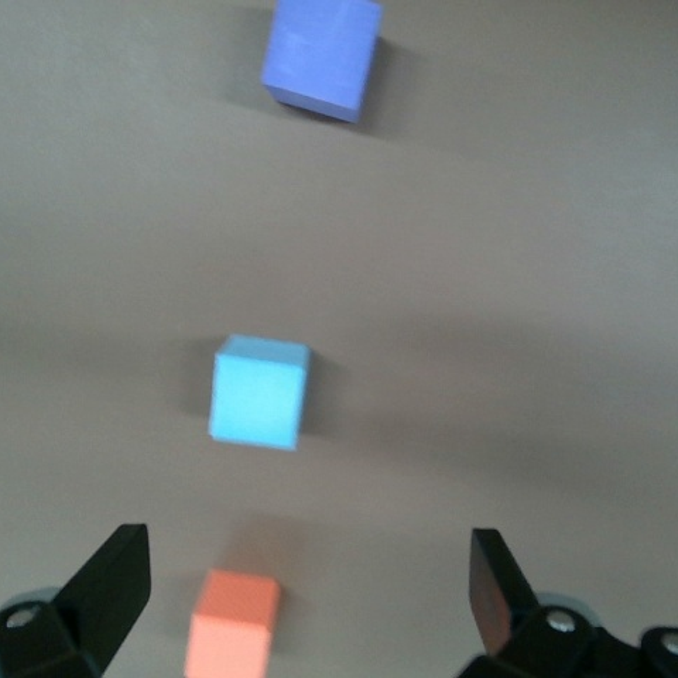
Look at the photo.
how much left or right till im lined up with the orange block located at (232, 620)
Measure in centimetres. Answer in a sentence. To line the gripper up with the orange block located at (232, 620), it needs to move 8.2 cm to the left.
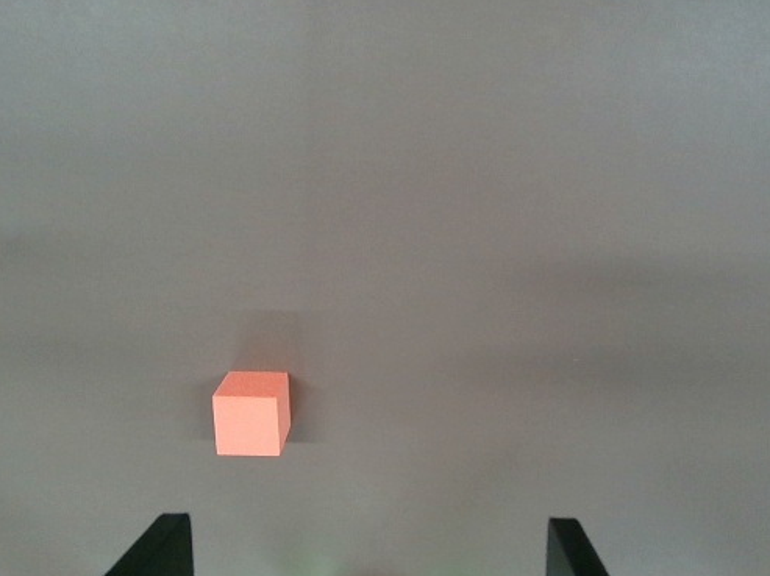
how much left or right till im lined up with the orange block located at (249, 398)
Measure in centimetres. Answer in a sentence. To line the gripper up with the orange block located at (249, 398), it needs to move 14.0 cm to the left.
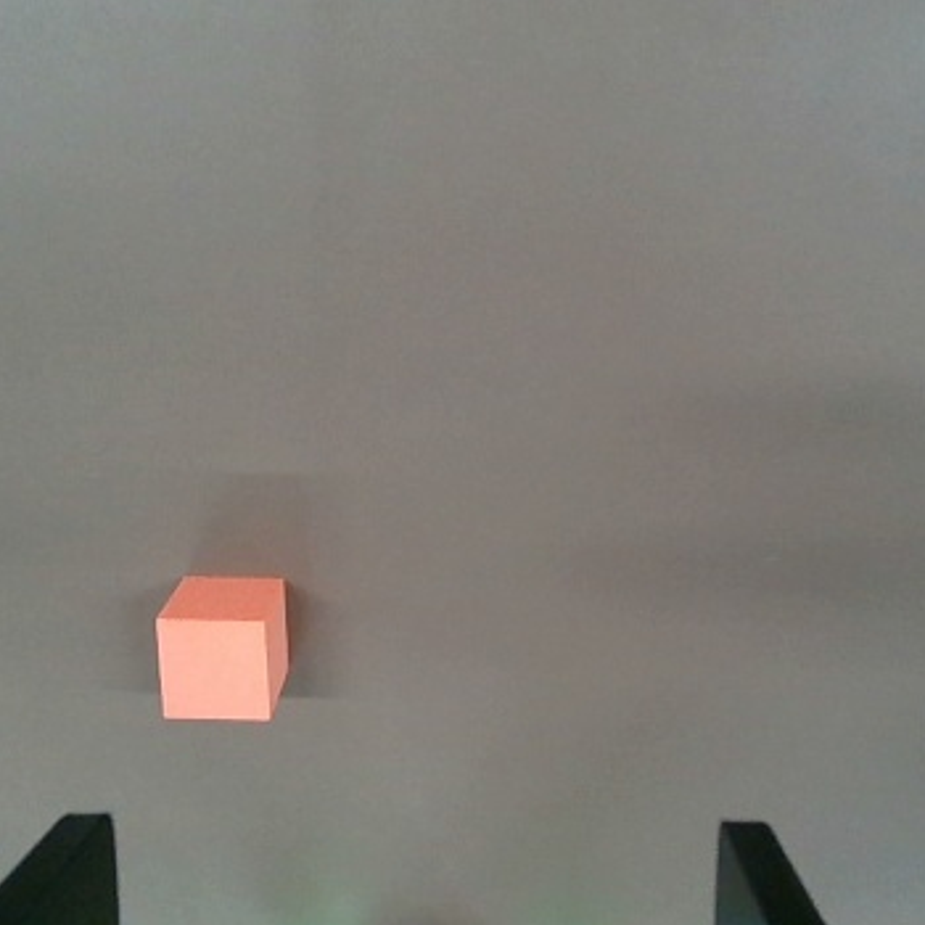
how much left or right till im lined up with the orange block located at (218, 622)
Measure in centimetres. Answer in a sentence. To line the gripper up with the orange block located at (218, 622), it needs to move 13.7 cm to the left.
